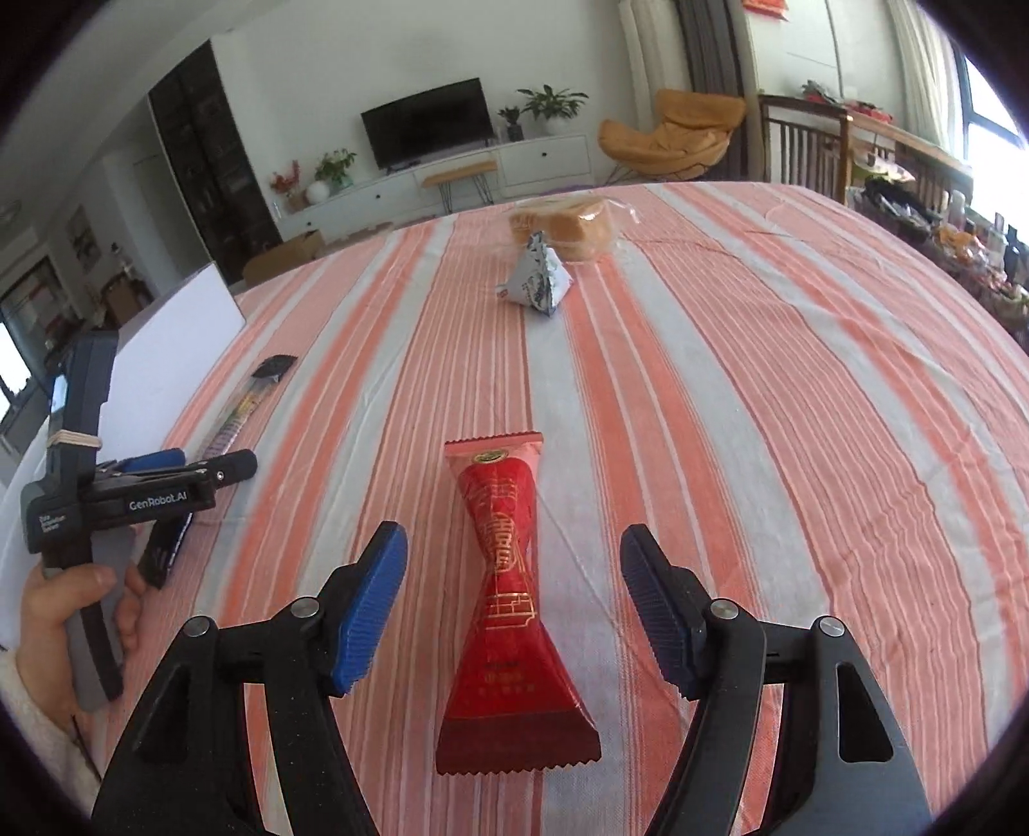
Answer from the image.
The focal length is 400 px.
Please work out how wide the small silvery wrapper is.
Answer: ~0.038m
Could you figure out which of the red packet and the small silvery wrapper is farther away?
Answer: the small silvery wrapper
